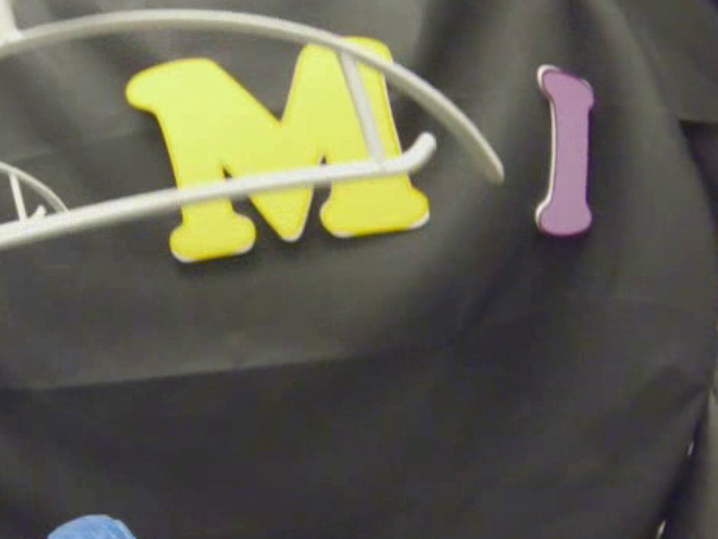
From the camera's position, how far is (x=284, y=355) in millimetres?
693

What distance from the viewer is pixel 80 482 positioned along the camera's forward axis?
0.64 meters

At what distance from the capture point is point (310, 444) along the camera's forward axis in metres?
0.74

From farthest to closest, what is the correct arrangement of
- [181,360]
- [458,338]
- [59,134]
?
[458,338] → [181,360] → [59,134]

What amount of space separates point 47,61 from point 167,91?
178mm

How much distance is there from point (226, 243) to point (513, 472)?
702 millimetres

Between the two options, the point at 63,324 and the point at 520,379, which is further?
the point at 520,379

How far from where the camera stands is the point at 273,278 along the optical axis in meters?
0.67

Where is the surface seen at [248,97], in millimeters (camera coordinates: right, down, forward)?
(-121, -259, 623)

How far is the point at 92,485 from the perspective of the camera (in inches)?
25.52

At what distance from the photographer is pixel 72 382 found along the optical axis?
0.61 metres

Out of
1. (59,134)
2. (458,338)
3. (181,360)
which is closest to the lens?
(59,134)

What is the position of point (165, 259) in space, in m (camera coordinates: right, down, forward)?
(-0.251, -0.018, 0.623)

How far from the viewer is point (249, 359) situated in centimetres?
68.0

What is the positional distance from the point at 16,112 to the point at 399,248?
0.57m

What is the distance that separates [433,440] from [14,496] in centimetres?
73.9

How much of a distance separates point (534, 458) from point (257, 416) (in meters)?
0.56

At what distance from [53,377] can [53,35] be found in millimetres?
619

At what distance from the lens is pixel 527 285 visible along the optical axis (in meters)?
0.77

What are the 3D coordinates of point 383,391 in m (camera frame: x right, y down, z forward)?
(0.045, 0.203, 0.751)

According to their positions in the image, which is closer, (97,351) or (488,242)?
(97,351)

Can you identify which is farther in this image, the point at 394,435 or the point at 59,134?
the point at 394,435

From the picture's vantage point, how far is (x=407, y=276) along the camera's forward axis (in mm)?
720
